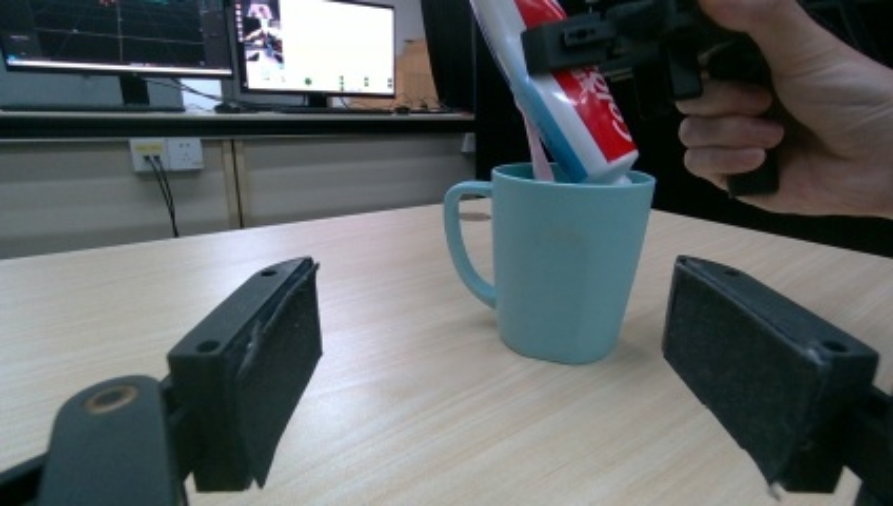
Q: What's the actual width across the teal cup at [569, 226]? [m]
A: 0.108
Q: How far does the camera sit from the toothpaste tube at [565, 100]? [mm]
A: 232
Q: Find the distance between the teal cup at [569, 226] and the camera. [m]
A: 0.222
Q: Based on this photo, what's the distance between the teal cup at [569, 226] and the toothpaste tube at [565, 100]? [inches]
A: 2.6
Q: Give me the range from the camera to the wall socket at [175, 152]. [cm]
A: 127.2
